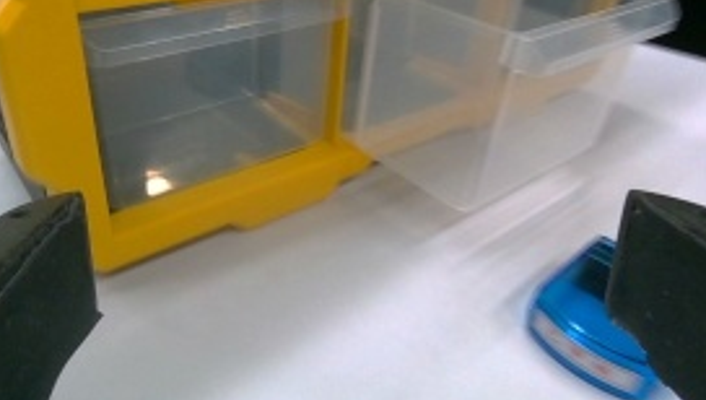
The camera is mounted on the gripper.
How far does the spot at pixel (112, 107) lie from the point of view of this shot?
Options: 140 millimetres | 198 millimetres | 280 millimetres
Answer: 198 millimetres
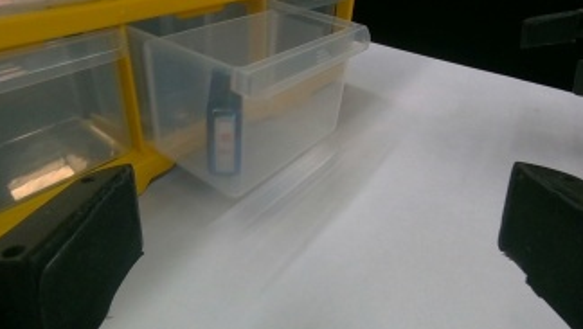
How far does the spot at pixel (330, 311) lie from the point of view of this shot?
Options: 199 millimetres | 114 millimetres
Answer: 199 millimetres
